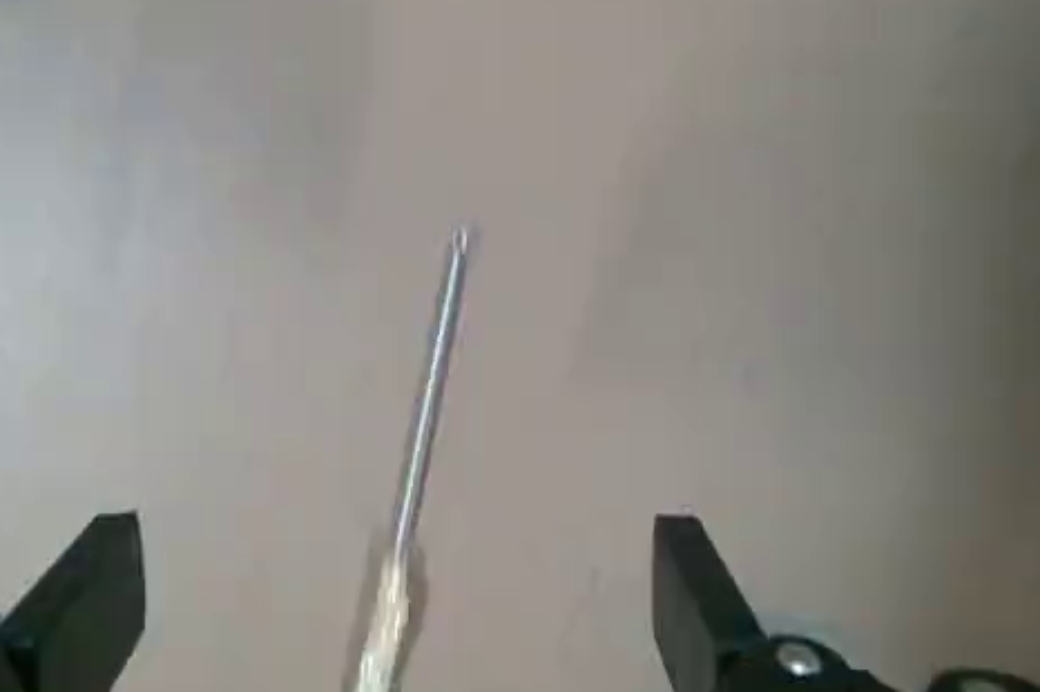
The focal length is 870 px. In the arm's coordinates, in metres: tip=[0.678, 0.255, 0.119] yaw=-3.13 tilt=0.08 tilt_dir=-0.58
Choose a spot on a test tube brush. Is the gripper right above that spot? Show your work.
Test tube brush: at (416, 476)
Spot straight below the gripper: (449, 373)
Gap right in the image ≈ -0.010 m
Gap up in the image ≈ -0.034 m
Image right, in the arm's axes = (cos(yaw), sin(yaw)) = (cos(-3.13), sin(-3.13)) = (-1.000, -0.012)
Image up, in the arm's axes = (-sin(yaw), cos(yaw)) = (0.012, -1.000)
Move = gap right × image right + gap up × image up = -0.010 × (-1.000, -0.012) + (-0.034) × (0.012, -1.000) = (0.010, 0.034) m
Goal = tip + move = (0.678, 0.255) + (0.010, 0.034) = (0.688, 0.289) m
Distance to move = √(0.010² + 0.034²) = 0.035 m
Lined up (within 0.02 m)? 0.035 ≥ 0.02, so no
